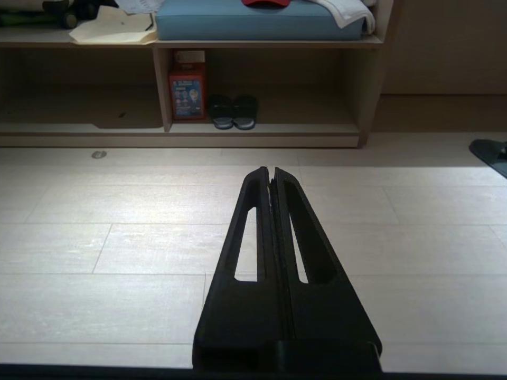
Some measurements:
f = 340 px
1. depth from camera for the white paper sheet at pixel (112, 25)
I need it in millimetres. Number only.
1295
